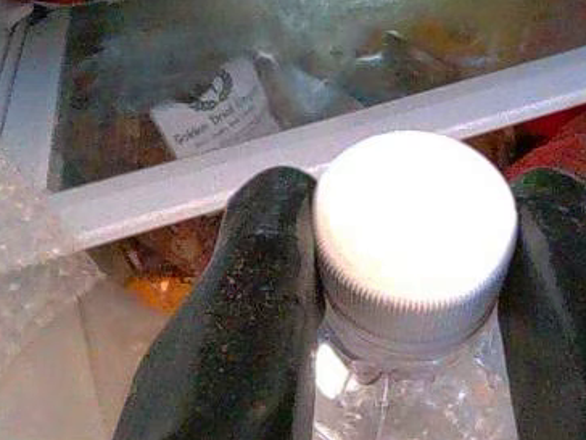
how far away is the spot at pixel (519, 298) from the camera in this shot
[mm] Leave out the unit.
82
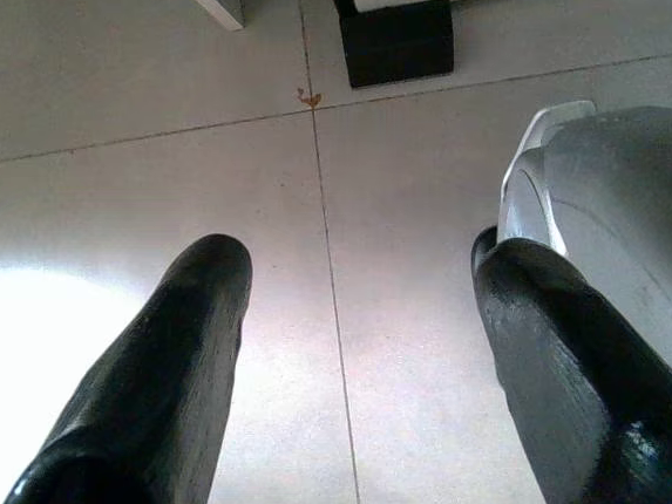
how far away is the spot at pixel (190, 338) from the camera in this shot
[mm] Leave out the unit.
66
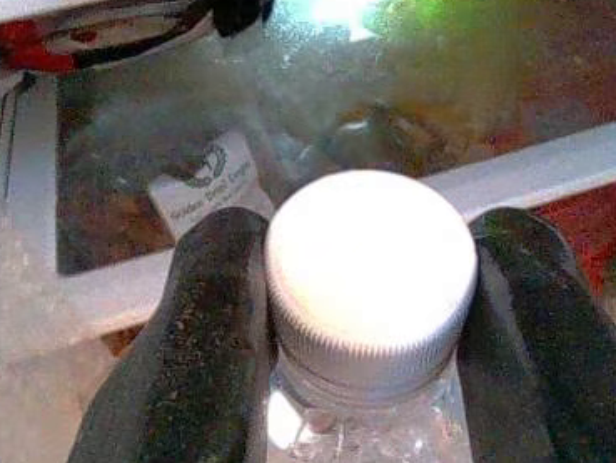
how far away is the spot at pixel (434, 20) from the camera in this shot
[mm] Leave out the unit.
527
